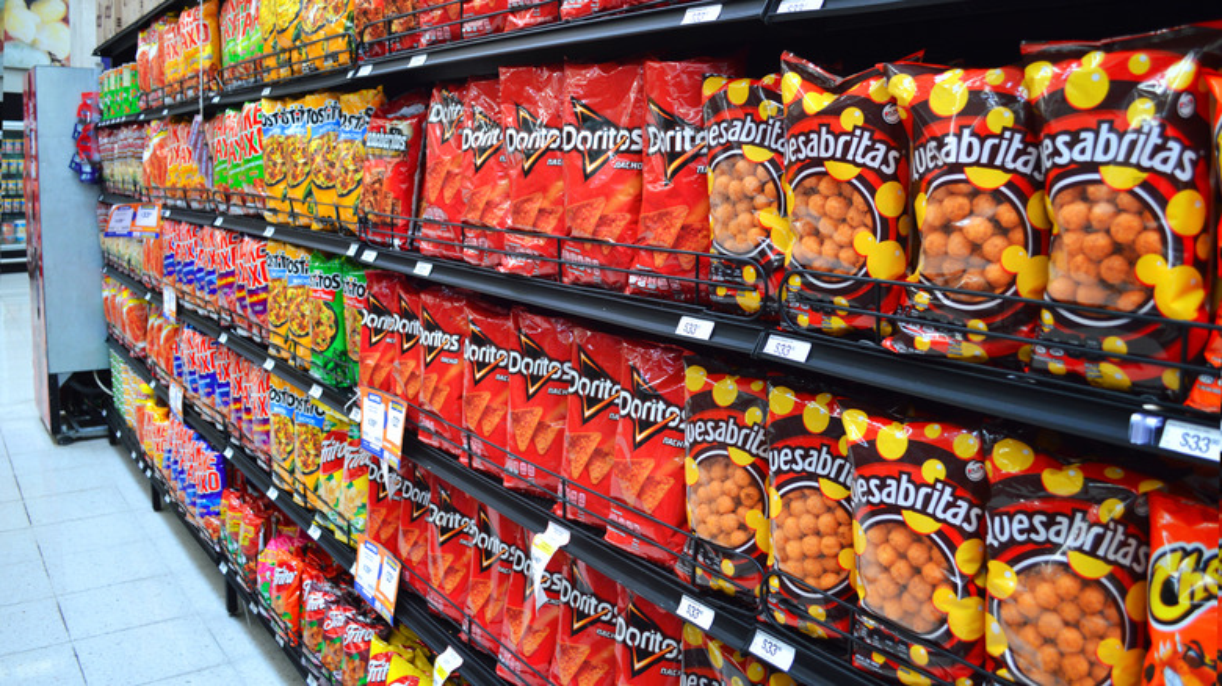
Compare the depth of the price tag @ (544, 556) and the quesabritas bag @ (843, 198); which is closer to the camera?

The quesabritas bag.

What's the camera's distance to the spot at (1169, 298)?

The spot at (1169, 298) sits about 123 cm away.

Is the red packaging @ (672, 179) less than 82 cm out from the lens?

No

What depth does the camera see the spot at (1177, 97) at?

Close to 122 cm.

How far into the scene is the spot at (1019, 331), counting from the camera?

Maybe 136 cm.

Camera-to-spot at (848, 193) range?

151 cm.

Tell me how far it is between the price tag @ (544, 556) and the red packaging @ (672, 179).

Roughly 67 cm.

